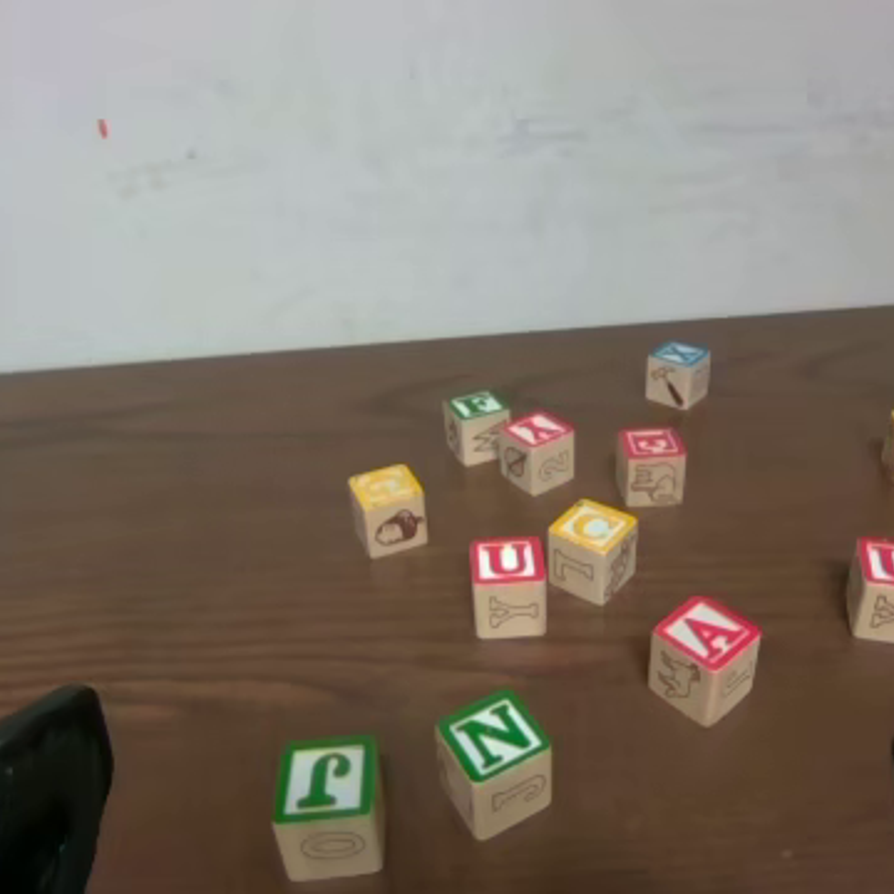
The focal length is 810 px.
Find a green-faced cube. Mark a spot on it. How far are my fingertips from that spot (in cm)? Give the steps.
Where the fingertips would meet: pixel (487, 733), depth ≈ 9.5 cm
Green-faced cube: pixel (492, 743), depth ≈ 26.1 cm
Forward = object depth - fingertip depth = 26.1 - 9.5 = 16.6 cm
Right of the fingertips ≈ 0.0 cm
Down from the fingertips ≈ 6.2 cm
Total distance = √(forward² + right² + down²) = √(16.6² + 0.0² + 6.2²) = 17.7 cm
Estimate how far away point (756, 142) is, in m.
0.571
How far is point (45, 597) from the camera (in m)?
0.376
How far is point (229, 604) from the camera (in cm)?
36.7
